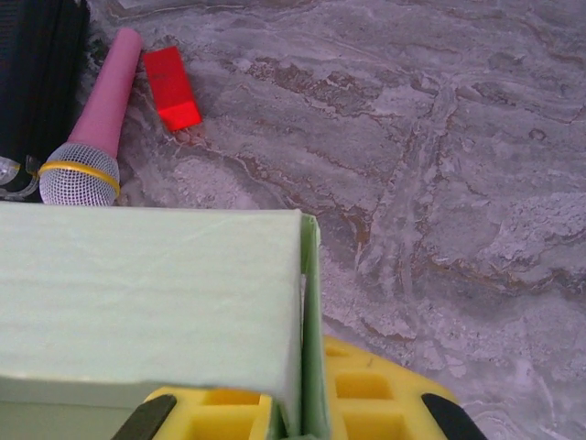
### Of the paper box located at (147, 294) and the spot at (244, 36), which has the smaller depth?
paper box located at (147, 294)

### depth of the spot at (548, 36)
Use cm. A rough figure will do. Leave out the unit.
34

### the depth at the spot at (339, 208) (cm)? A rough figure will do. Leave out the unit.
29

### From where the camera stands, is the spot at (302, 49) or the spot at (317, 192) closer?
spot at (317, 192)

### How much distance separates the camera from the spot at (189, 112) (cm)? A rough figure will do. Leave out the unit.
29

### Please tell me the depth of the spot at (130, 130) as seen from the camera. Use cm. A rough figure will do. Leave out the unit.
31

